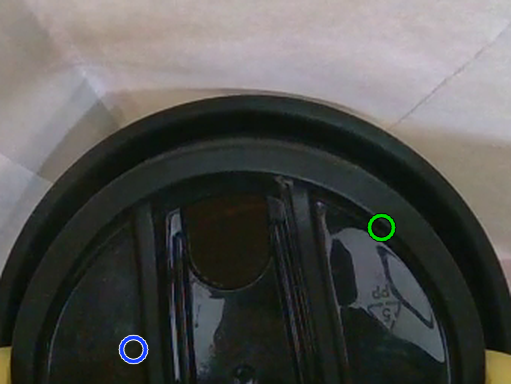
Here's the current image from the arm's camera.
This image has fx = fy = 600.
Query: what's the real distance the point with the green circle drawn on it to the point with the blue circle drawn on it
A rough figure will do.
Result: 0.04 m
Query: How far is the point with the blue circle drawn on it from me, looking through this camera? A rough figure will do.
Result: 0.09 m
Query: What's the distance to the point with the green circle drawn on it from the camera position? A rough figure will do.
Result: 0.09 m
